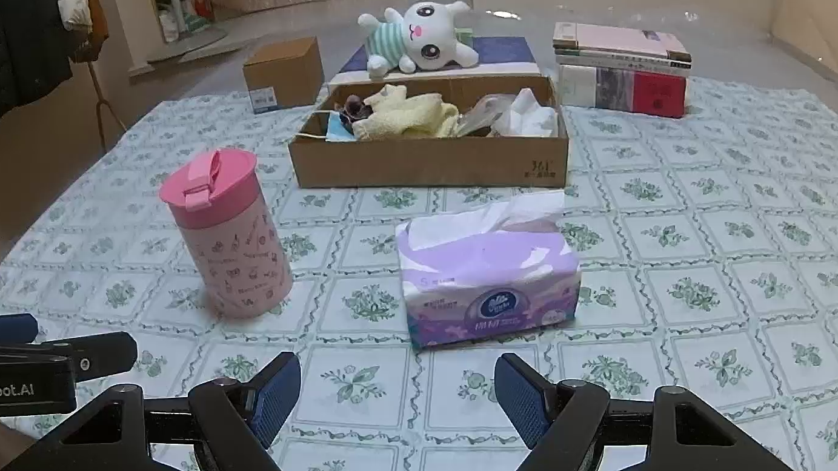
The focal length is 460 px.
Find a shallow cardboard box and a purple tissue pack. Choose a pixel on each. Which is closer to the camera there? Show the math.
Shallow cardboard box: pixel (429, 164), depth ≈ 51.8 cm
Purple tissue pack: pixel (487, 279), depth ≈ 31.7 cm
Depths: 31.7 < 51.8
Answer: purple tissue pack
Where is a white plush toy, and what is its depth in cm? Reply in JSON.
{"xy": [420, 37], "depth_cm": 66.9}
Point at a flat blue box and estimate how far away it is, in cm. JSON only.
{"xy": [505, 55], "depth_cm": 73.9}
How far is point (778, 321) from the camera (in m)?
0.302
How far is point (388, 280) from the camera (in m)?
0.424
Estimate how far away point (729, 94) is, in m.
0.683
